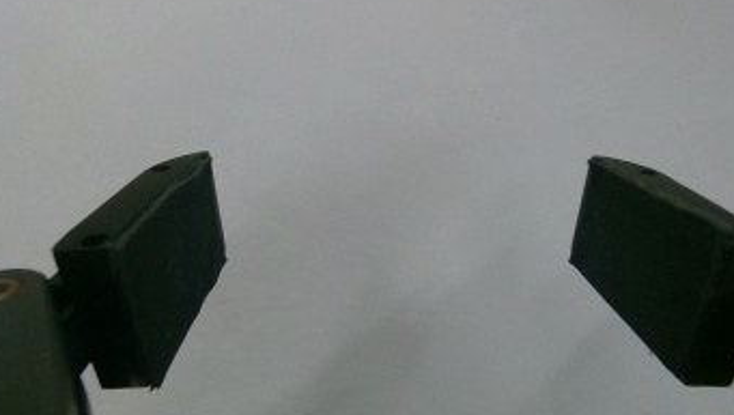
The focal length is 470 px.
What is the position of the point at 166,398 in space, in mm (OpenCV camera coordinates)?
(-61, 59, 141)

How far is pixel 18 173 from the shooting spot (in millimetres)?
206

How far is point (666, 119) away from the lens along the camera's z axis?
0.175 metres

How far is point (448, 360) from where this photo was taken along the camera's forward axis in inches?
5.39

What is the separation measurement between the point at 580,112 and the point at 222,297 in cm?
15.0

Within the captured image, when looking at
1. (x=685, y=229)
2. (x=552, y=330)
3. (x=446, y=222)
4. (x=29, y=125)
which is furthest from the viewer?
(x=29, y=125)

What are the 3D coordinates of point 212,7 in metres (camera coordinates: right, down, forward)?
(-0.083, -0.107, 0.254)

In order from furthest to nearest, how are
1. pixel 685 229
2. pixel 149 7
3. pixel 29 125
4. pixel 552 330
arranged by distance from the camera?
pixel 149 7
pixel 29 125
pixel 552 330
pixel 685 229

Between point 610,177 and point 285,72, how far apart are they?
0.532 feet

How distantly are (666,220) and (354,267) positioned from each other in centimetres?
9.9

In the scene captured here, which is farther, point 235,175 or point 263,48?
point 263,48

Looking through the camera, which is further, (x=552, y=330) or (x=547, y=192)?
(x=547, y=192)

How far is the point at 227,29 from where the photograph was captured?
24.3 cm

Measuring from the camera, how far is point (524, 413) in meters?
0.126

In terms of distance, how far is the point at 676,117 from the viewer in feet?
0.575

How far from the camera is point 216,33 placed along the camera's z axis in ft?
0.792

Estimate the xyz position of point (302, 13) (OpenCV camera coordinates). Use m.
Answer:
(-0.033, -0.098, 0.241)

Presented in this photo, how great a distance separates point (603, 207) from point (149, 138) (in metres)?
0.184

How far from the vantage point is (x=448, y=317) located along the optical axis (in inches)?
5.68

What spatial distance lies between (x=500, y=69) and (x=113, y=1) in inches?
8.72

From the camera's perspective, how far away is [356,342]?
0.144m

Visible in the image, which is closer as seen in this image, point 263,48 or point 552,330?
point 552,330

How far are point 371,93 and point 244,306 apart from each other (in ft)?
0.342
